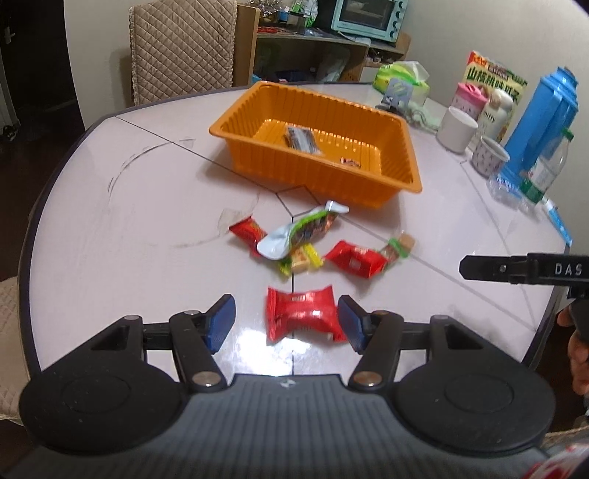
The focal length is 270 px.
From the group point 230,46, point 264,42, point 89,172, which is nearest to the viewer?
point 89,172

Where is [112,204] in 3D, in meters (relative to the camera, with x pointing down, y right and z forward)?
(-0.037, -0.230, 0.306)

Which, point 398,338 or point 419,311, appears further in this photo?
point 419,311

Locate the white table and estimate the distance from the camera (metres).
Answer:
(110, 228), 0.284 metres

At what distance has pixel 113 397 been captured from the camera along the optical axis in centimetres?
4.5

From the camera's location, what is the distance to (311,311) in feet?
0.759

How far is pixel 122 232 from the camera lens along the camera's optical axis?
0.284 metres

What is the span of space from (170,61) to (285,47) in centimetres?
69.0

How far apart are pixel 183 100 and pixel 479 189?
64.8 centimetres

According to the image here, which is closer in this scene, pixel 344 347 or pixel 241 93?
pixel 344 347

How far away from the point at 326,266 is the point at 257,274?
76 millimetres

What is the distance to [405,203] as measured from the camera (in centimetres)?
39.1

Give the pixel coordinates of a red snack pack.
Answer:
[303, 318]

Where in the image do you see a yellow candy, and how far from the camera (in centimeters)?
[302, 258], 28.3 centimeters

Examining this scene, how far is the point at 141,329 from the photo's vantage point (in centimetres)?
8.1

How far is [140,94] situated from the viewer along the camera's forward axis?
0.888 m

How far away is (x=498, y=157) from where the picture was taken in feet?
1.470

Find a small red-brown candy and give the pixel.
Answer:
[350, 162]

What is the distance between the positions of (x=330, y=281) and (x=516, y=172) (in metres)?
0.595

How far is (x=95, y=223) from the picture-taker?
284 mm

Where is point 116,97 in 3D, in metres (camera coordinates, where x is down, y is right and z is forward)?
(-0.672, -0.848, 1.041)
